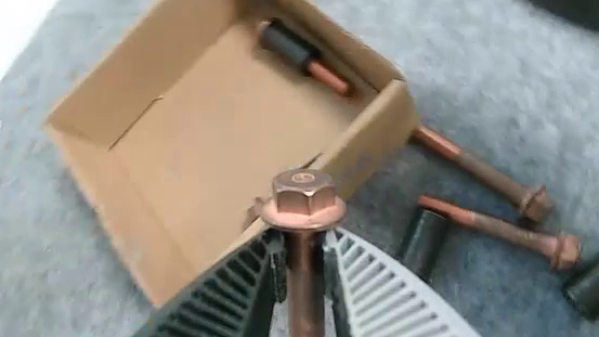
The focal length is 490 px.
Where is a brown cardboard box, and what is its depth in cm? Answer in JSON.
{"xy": [177, 131], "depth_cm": 32.2}
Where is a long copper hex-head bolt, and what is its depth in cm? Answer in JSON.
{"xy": [304, 207], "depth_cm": 11.6}
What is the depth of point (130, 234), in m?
0.264
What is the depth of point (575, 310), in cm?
21.2
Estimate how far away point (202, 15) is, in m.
0.303
